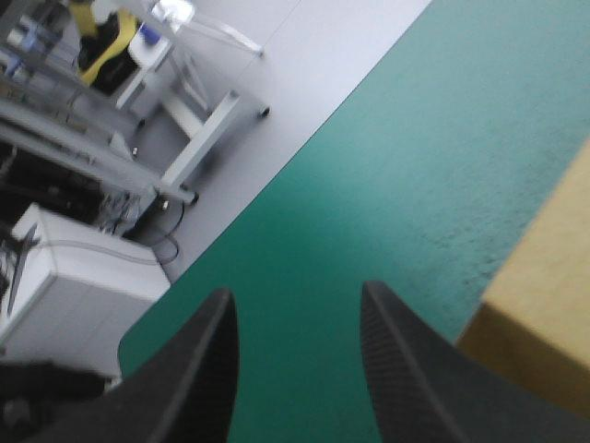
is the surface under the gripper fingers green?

Yes, it's green.

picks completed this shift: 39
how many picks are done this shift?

39 picks are done this shift.

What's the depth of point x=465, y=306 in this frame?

The camera sees point x=465, y=306 at a depth of 0.46m.

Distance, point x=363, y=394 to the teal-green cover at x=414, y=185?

A string stretched from point x=363, y=394 to the teal-green cover at x=414, y=185 would measure 0.25m.

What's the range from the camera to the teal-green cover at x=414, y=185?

Judging by eye, the teal-green cover at x=414, y=185 is 0.56m from the camera.

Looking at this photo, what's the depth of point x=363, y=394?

The distance between the camera and point x=363, y=394 comes out to 0.49m.

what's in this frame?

A tilted wrist-camera view shows dark gripper fingertips over a green surface, with a tan block-like object at the right and blurry equipment on a grey floor at the left.

